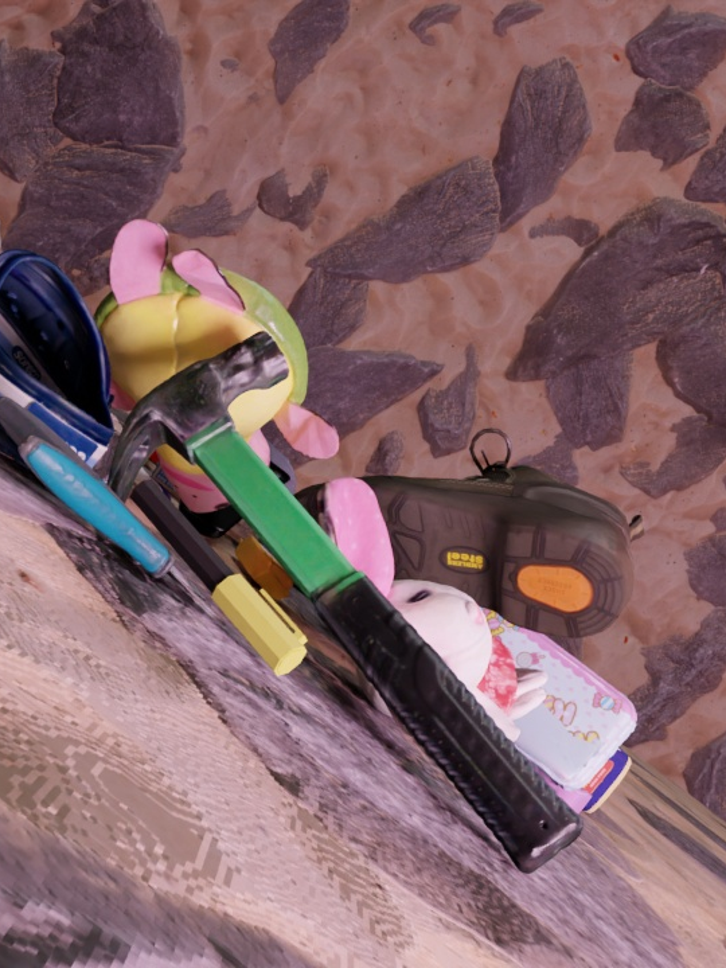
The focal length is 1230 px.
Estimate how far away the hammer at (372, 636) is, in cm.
60.7
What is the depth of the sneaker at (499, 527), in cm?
80.7
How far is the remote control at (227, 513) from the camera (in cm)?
93.1
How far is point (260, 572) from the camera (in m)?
0.84
